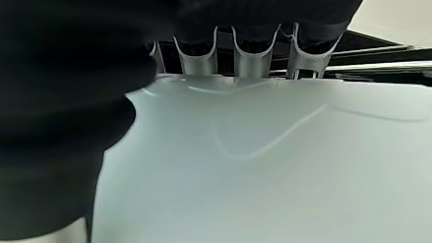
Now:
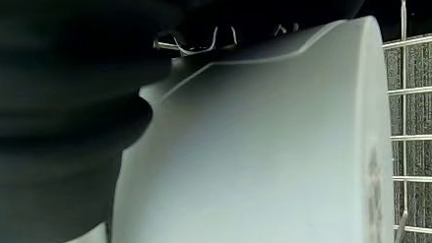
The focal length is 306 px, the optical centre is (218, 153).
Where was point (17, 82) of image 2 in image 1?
on the gripper
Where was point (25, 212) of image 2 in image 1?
on the gripper
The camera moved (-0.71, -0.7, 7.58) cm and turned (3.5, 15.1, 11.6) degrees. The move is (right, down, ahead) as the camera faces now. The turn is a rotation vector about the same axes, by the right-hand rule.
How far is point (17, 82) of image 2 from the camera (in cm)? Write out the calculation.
In image 1: it moves with the camera, so can't triangulate
Depth by eye: about 4.9 cm
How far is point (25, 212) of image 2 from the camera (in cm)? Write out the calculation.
In image 1: it moves with the camera, so can't triangulate
Depth by eye: about 6.5 cm
